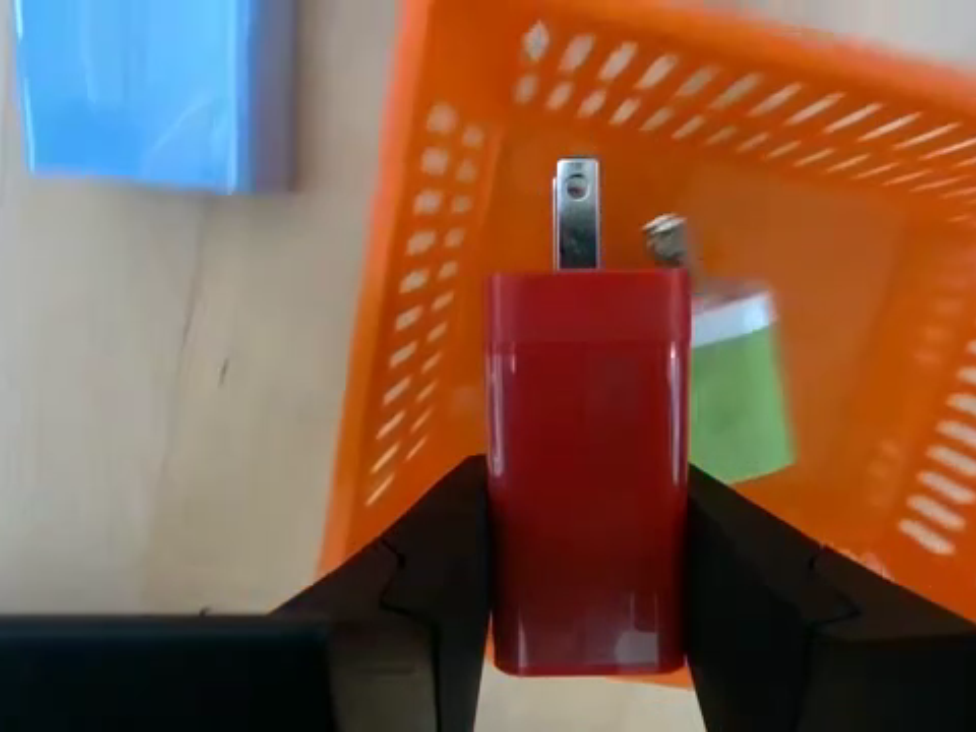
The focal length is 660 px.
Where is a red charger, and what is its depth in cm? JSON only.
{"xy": [586, 328], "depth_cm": 8.3}
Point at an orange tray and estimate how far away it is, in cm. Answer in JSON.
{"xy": [930, 194], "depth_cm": 14.7}
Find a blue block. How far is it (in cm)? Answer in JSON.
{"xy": [157, 78], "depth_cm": 11.9}
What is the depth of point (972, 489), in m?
0.157
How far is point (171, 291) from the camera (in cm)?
15.6
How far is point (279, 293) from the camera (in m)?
0.158
